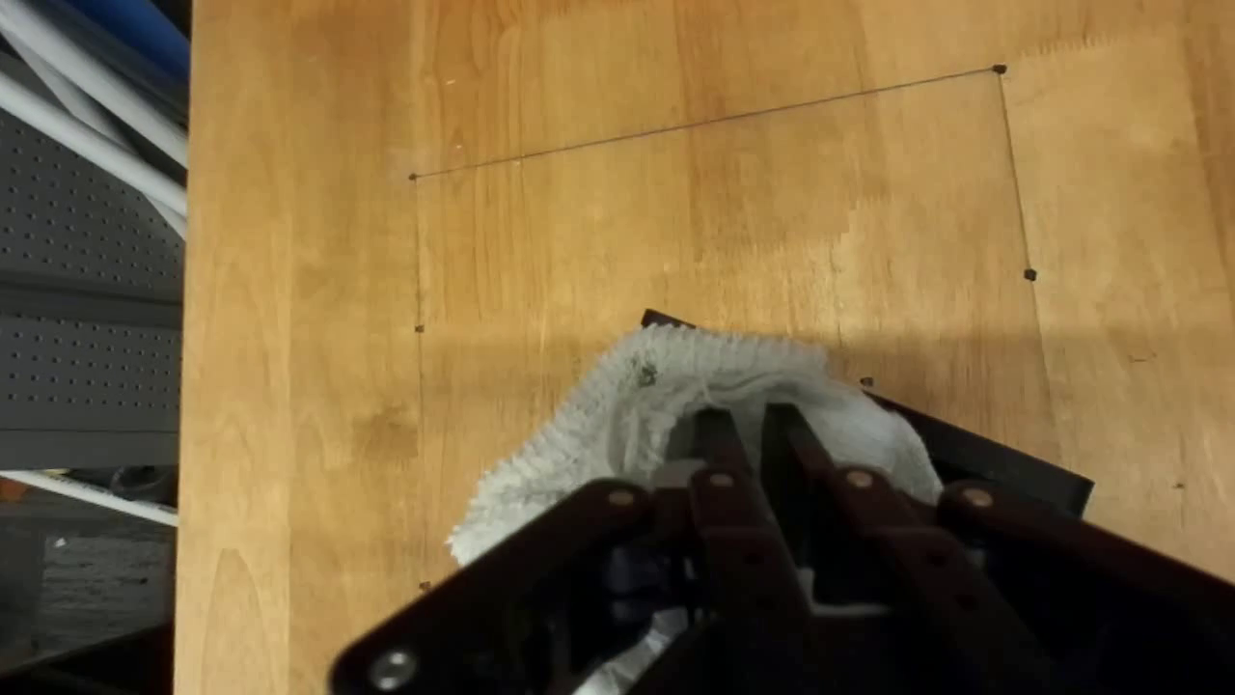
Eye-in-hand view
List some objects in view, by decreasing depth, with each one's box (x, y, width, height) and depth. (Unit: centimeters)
- white pipe: [0, 470, 178, 57], 141.3 cm
- gray perforated metal panel: [0, 111, 183, 357], 90.0 cm
- white pipe: [0, 72, 187, 143], 87.8 cm
- white pipe: [0, 0, 187, 167], 76.8 cm
- white pipe: [0, 27, 186, 211], 76.2 cm

